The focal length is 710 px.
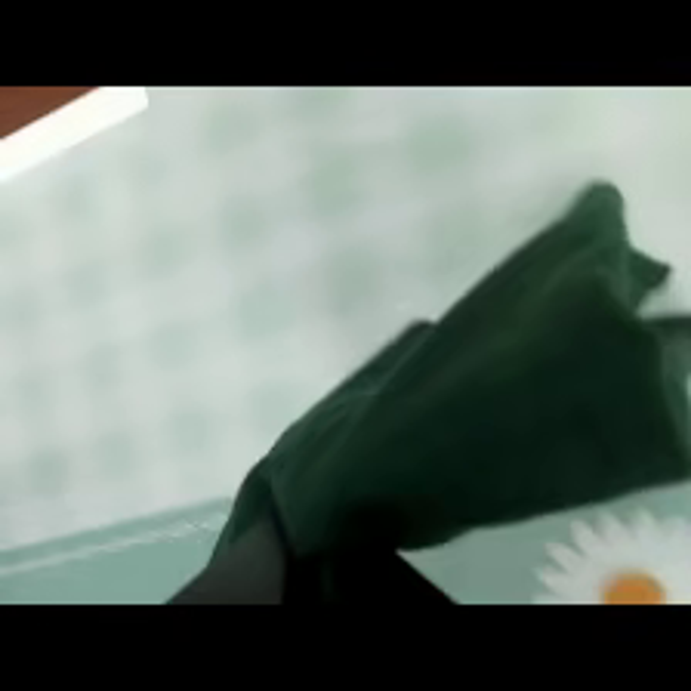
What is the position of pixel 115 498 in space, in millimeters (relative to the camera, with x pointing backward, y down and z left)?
(-630, 102, 164)

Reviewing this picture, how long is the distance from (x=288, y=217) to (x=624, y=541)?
1.092 feet

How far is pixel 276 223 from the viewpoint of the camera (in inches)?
21.83

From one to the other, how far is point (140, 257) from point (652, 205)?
1.289 ft

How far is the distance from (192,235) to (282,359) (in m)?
0.13

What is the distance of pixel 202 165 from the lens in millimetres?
578

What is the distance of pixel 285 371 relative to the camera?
558 millimetres

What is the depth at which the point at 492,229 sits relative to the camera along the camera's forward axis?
48.9 centimetres

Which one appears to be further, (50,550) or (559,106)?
(50,550)

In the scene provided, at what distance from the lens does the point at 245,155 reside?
1.846 feet

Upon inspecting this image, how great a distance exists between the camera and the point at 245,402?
573 mm

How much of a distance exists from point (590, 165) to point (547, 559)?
0.869ft

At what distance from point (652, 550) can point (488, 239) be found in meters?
0.23

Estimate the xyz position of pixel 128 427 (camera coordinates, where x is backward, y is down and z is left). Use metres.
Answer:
(-0.621, 0.038, 0.151)

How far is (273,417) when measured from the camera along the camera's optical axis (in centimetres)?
56.4

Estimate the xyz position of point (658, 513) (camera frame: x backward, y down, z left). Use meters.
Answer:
(-0.457, 0.084, -0.231)

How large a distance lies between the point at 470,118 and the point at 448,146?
0.02 metres

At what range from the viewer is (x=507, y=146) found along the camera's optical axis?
1.579ft

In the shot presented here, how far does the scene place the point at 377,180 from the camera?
520 millimetres

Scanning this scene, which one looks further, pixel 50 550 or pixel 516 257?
pixel 50 550
